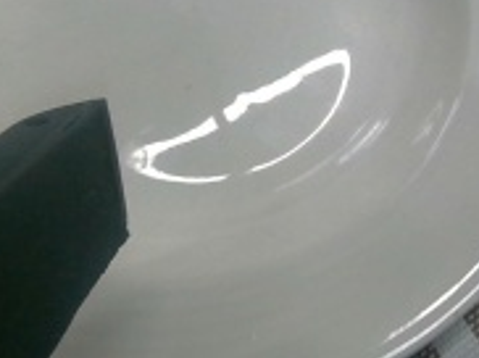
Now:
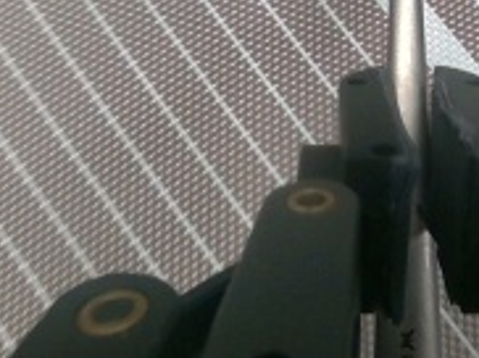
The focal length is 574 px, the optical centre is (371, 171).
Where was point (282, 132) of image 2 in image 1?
out of view
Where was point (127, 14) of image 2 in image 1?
out of view
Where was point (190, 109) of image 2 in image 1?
out of view
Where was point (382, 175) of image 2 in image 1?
moved
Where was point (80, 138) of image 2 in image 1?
out of view
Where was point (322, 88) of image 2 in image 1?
out of view
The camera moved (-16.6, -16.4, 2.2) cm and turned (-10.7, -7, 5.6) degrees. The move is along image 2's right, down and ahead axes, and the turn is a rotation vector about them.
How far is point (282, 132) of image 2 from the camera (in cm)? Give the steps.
In image 1: out of view, so can't triangulate
Depth by eye ≈ 15.1 cm
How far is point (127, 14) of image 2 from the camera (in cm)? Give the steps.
In image 1: out of view, so can't triangulate
Depth by eye ≈ 15.4 cm
